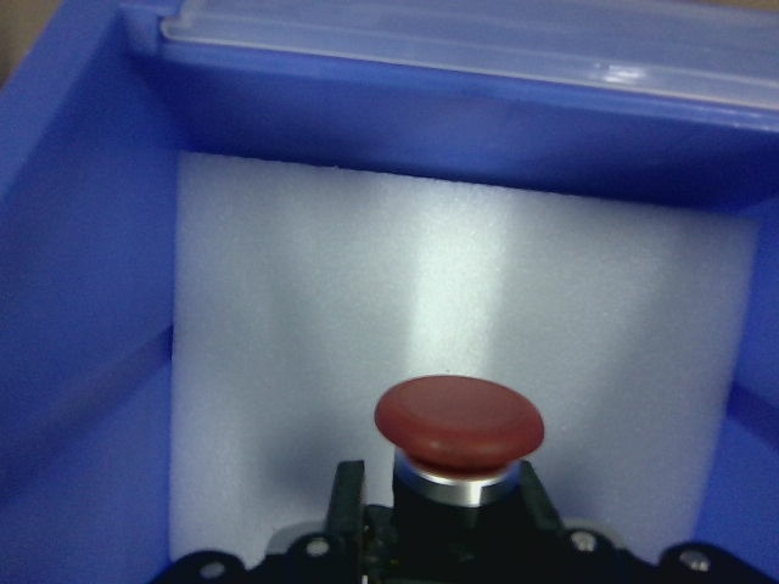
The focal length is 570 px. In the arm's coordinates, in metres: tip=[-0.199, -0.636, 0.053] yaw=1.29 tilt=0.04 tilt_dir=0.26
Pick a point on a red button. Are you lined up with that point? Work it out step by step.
Red button: pixel (458, 425)
Spot straight below the gripper: (433, 495)
Gap right in the picture ≈ 0.004 m
Gap up in the picture ≈ 0.030 m
Picture right, in the arm's axes = (cos(yaw), sin(yaw)) = (cos(1.29), sin(1.29)) = (0.277, 0.961)
Picture up, in the arm's axes = (-sin(yaw), cos(yaw)) = (-0.961, 0.277)
Move = gap right * picture right + gap up * picture up = 0.004 * (0.277, 0.961) + 0.030 * (-0.961, 0.277) = (-0.028, 0.012) m
Goal = tip + move = (-0.199, -0.636) + (-0.028, 0.012) = (-0.227, -0.624) m
Distance to move = sqrt((-0.028)^2 + 0.012^2) = 0.030 m
Lined up (within 0.02 m)? 0.030 >= 0.02, so no
